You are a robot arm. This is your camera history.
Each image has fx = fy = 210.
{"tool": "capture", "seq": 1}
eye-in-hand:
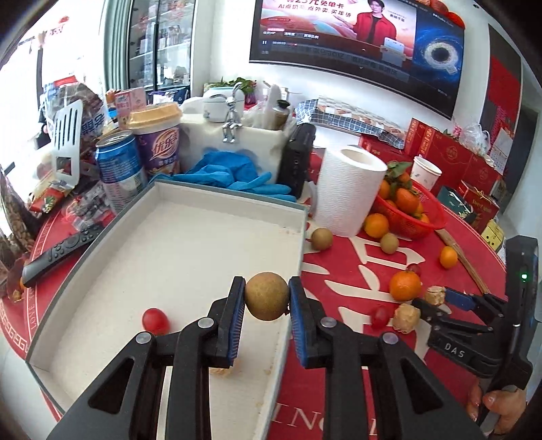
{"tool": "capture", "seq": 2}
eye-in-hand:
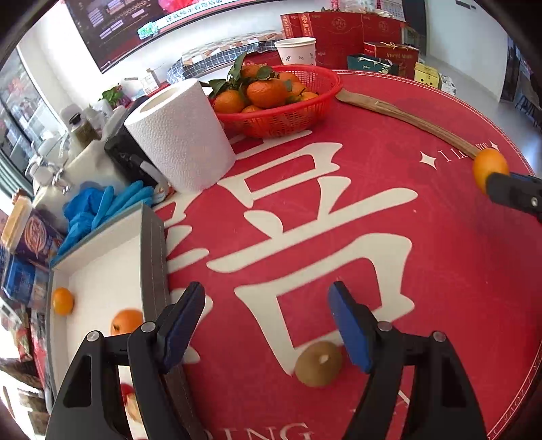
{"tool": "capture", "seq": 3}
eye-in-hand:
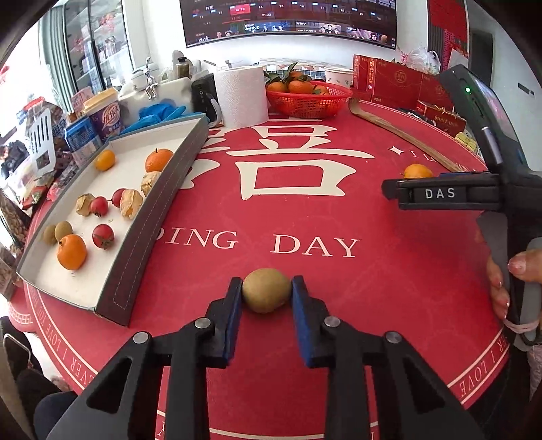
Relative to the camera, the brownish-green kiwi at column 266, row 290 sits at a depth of 4 inches.
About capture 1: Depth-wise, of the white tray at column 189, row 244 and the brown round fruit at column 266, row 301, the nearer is the brown round fruit.
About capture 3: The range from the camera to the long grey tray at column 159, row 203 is 6 inches.
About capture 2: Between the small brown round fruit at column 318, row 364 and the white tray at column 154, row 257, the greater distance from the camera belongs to the white tray.
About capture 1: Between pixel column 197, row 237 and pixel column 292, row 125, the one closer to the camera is pixel column 197, row 237.
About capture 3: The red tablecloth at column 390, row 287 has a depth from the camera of 5 inches.
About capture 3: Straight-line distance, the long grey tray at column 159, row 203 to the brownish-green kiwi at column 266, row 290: 5 inches.
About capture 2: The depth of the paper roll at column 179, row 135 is 6 inches.
